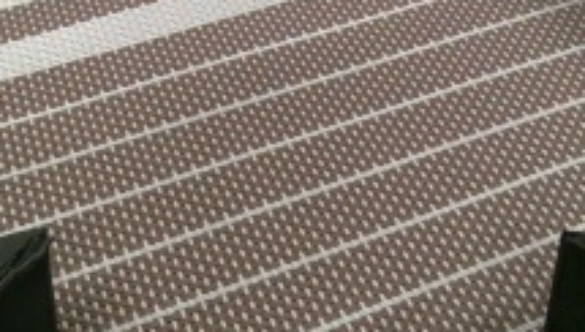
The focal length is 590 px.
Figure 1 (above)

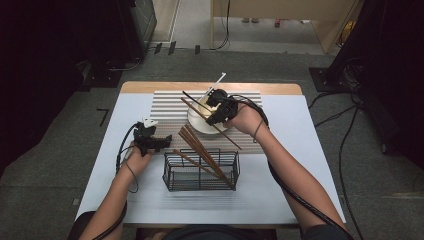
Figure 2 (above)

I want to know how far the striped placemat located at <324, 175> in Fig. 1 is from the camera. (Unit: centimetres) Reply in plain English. It's about 11.9 centimetres away.
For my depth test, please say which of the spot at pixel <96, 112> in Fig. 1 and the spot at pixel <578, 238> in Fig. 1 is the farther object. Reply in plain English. The farther one is the spot at pixel <96, 112> in Fig. 1.
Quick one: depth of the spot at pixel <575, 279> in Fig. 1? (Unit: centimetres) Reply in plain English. 8.2 centimetres.
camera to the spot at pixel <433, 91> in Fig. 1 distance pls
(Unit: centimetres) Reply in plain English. I'd estimate 13.3 centimetres.
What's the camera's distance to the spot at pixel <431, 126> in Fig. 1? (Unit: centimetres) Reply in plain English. The camera is 12.7 centimetres from the spot at pixel <431, 126> in Fig. 1.
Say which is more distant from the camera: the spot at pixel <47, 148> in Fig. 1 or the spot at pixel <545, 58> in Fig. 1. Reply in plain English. I think the spot at pixel <545, 58> in Fig. 1.
